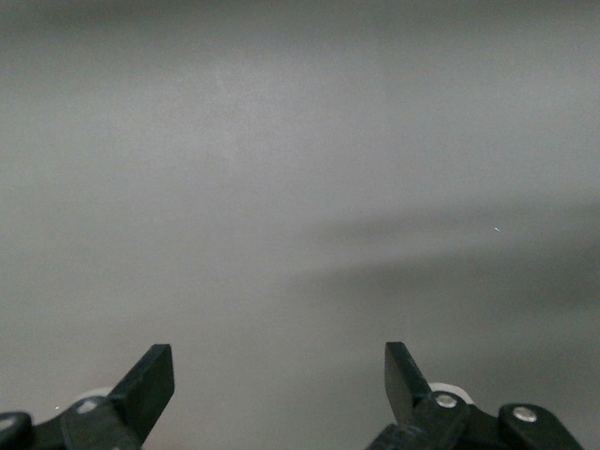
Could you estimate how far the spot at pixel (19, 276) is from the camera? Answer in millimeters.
around 537 millimeters

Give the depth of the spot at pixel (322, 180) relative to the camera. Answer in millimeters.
around 500 millimeters

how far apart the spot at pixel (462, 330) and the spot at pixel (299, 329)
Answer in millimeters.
around 242 millimeters

